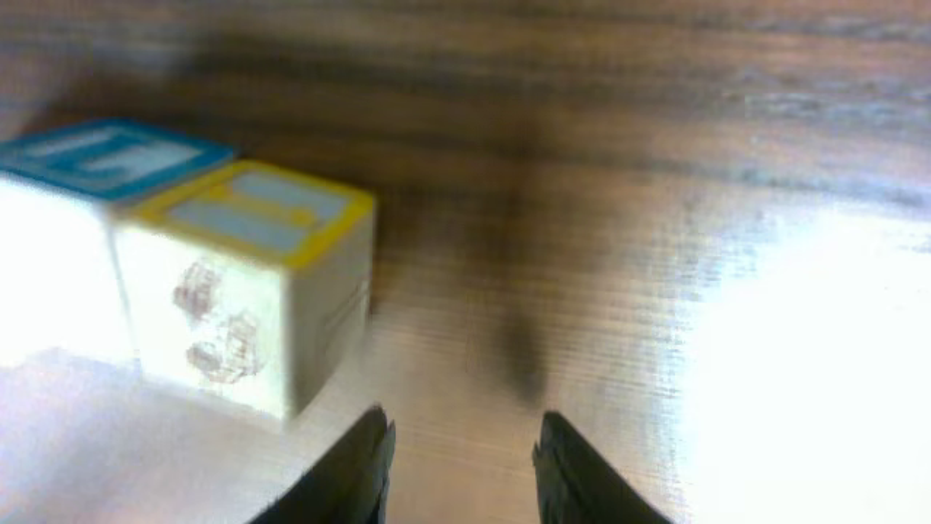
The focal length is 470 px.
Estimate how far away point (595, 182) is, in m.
0.079
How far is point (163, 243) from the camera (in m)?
0.069
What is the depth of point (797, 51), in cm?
6.4
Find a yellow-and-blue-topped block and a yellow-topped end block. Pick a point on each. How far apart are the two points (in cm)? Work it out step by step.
Yellow-and-blue-topped block: pixel (79, 169), depth ≈ 7.7 cm
Yellow-topped end block: pixel (243, 246), depth ≈ 6.9 cm
Gap in the image plane ≈ 3.4 cm
Depth gap = 7.7 − 6.9 = 0.8 cm
Straight-line distance = √(gap in the image plane² + depth gap²) = √(3.4² + 0.8²) = 3.5 cm
